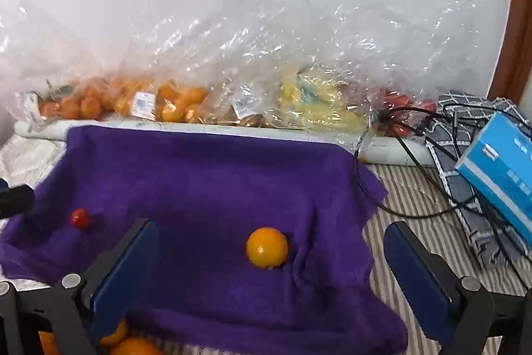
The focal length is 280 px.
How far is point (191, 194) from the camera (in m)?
0.29
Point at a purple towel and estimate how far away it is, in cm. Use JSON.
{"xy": [208, 190], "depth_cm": 29.4}
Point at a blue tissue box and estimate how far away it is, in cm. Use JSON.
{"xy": [504, 165], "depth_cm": 21.3}
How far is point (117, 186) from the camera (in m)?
0.29
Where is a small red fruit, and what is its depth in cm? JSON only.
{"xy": [81, 219], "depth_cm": 23.2}
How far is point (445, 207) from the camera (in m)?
0.28
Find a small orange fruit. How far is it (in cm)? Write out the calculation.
Position in the image: (266, 246)
Edges: (246, 247), (288, 247)
Size in the image = 288 - 246 = 42 px
Actual size ≈ 3.4 cm
Depth = focal length * actual size / size in the image = 280 * 3.4 / 42 = 22.7 cm
